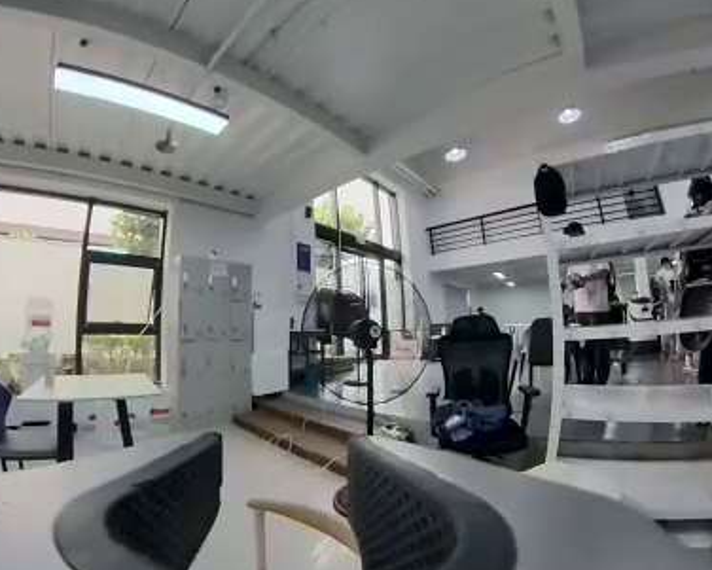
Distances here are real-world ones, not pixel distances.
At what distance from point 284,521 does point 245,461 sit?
937 mm

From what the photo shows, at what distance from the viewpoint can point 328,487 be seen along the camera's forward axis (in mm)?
1853

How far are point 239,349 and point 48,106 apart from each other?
10.855 feet

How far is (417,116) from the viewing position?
2.67 metres

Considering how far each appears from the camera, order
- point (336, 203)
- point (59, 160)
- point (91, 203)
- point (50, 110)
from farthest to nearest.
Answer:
point (336, 203), point (91, 203), point (59, 160), point (50, 110)

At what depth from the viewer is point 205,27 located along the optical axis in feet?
4.48

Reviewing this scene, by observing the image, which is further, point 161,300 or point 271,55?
point 161,300

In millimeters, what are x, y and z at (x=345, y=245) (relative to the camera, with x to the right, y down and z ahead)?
(-215, -883, 6416)

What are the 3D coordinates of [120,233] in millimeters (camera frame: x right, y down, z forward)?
(-2914, -676, 2819)

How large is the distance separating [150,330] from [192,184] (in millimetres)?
2024

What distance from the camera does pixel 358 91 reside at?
2.28 m

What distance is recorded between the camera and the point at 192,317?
2807 mm

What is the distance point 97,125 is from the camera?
6.100 feet

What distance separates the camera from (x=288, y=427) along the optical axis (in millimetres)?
2816

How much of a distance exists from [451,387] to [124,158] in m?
4.02

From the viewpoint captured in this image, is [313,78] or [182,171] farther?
[182,171]

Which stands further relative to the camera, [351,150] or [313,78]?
[351,150]

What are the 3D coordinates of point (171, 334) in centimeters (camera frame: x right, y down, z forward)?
(-204.5, 56.4, 276.6)

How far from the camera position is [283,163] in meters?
3.27

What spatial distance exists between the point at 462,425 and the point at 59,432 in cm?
242.3

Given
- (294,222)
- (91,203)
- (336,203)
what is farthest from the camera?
(336,203)

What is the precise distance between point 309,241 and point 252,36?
3680 mm

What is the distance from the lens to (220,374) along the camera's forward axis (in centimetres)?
302.4
